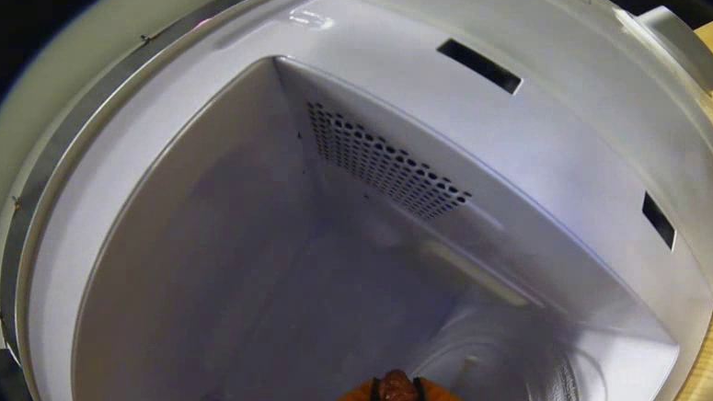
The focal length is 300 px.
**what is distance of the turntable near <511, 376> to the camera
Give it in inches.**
5.1 in

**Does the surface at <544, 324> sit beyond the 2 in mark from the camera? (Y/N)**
Y

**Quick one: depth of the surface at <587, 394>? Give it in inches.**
2.9 in

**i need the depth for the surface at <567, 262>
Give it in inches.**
2.7 in

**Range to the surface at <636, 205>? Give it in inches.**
2.2 in

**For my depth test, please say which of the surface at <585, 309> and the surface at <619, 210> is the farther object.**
the surface at <585, 309>

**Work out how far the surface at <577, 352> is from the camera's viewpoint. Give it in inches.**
3.9 in

